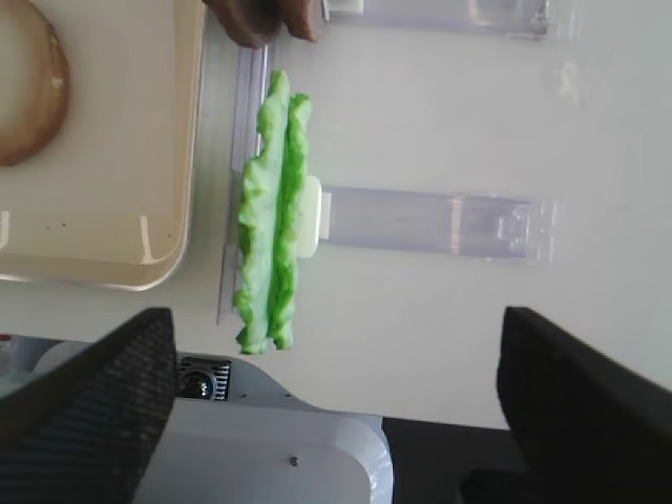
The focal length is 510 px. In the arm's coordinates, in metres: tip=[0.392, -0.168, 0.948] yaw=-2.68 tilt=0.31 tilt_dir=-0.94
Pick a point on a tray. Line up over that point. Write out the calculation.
Tray: pixel (95, 210)
Going straight down, the gripper lands at: (351, 257)
Error right in the picture ≈ -0.147 m
Error up in the picture ≈ 0.026 m
Picture right, in the arm's axes = (cos(yaw), sin(yaw)) = (cos(-2.68), sin(-2.68)) = (-0.895, -0.445)
Picture up, in the arm's axes = (-sin(yaw), cos(yaw)) = (0.445, -0.895)
Move = error right × picture right + error up × picture up = -0.147 × (-0.895, -0.445) + 0.026 × (0.445, -0.895) = (0.143, 0.042) m
New position = tip + move = (0.392, -0.168) + (0.143, 0.042) = (0.535, -0.126) m
Distance to move = √(0.143² + 0.042²) = 0.149 m
Lined up before the move (within 0.02 m)? 0.149 ≥ 0.02, so no
